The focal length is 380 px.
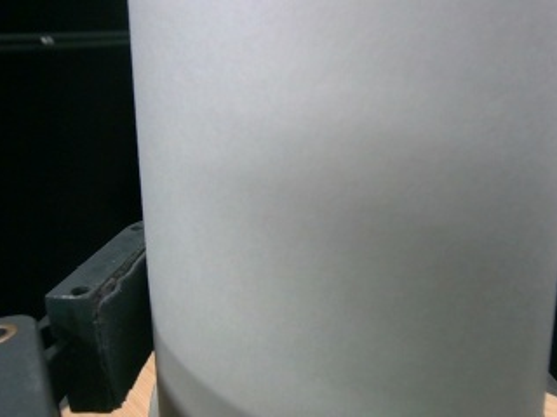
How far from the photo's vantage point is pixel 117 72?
1.199 metres

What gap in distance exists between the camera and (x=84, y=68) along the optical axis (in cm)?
113.1

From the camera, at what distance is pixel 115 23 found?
114.9 cm

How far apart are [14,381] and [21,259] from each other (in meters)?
1.371

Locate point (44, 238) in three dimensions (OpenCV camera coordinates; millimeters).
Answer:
(-728, 95, 1222)

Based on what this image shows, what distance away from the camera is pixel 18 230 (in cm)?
116.0

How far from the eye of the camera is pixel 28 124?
1.083 m

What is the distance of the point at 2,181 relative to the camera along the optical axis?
1.089m

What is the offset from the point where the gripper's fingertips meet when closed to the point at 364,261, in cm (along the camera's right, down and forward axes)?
(-0.5, 0.0, -6.3)

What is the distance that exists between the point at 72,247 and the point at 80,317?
1395mm

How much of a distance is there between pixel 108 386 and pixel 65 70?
1.247m

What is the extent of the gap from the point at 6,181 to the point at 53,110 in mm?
236

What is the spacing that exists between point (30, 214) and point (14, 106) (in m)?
0.317

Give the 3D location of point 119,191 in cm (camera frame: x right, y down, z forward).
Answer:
(-54.8, -5.7, 134.3)

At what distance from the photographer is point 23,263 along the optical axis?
1.205m

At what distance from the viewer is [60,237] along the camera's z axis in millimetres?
1258

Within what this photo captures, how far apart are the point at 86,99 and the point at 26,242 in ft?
1.539

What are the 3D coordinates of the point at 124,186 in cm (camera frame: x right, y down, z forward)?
(-53.2, -7.6, 134.9)

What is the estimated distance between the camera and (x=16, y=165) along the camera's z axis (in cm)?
109.9
